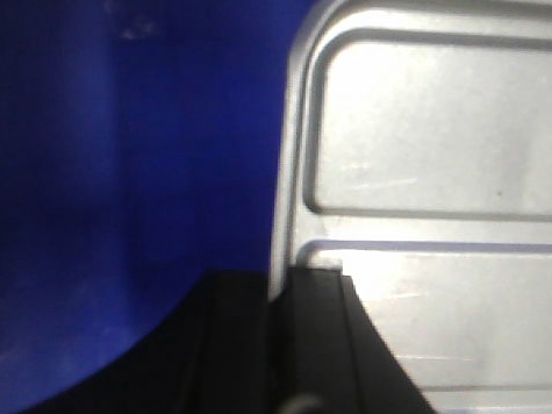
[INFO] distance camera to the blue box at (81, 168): 295 mm
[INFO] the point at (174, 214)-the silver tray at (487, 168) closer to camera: the silver tray at (487, 168)
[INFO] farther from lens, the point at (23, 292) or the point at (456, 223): the point at (23, 292)
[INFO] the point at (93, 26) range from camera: 308 mm
